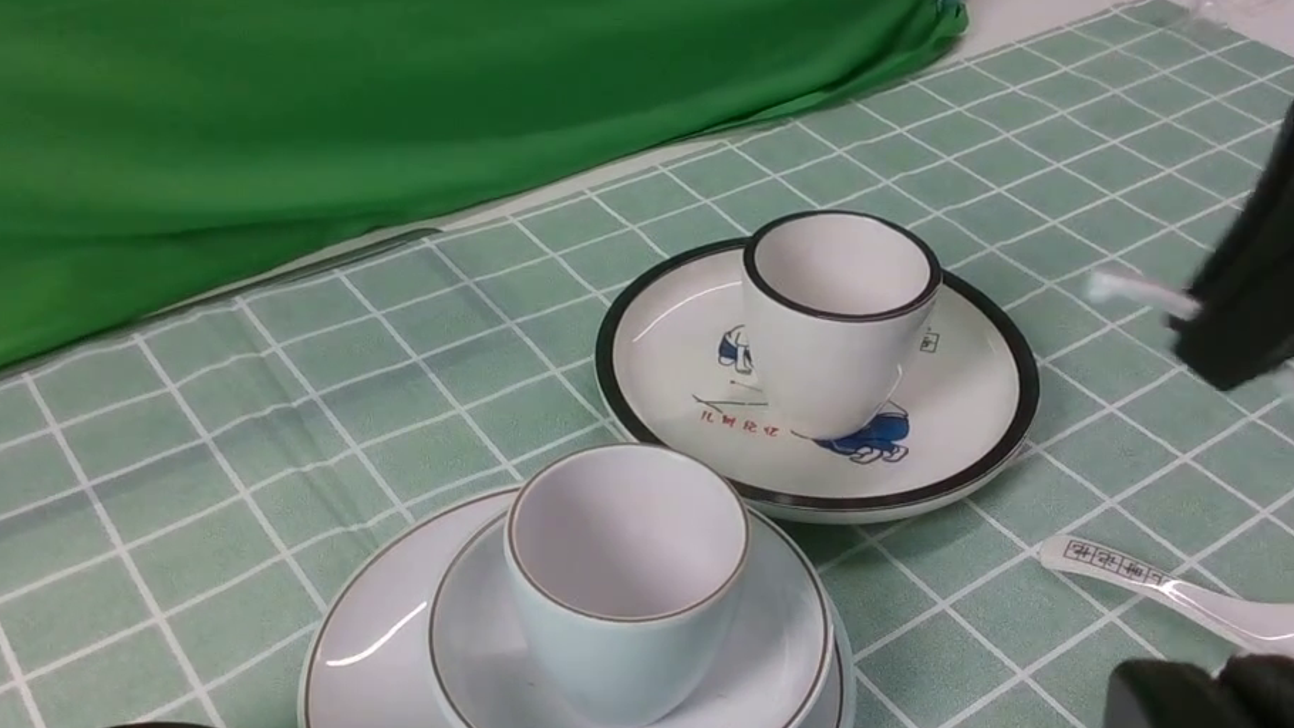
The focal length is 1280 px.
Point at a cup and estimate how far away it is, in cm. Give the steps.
Location: (624, 529)
Endpoints: (627, 445), (627, 727)
Apparent size = 727 - 445 = 282 px
True size ≈ 8.9 cm
Distance = focal length * true size / apparent size = 1280 * 8.9 / 282 = 40.4 cm
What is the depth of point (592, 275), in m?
0.63
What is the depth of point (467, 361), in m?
0.57
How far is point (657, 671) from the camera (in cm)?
38.0
